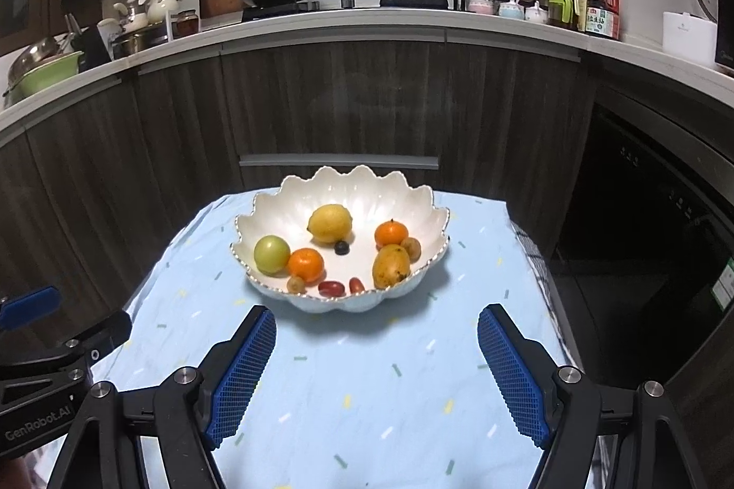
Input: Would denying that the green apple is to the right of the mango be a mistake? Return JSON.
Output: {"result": "no"}
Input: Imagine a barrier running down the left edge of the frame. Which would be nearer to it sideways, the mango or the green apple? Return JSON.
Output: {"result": "the green apple"}
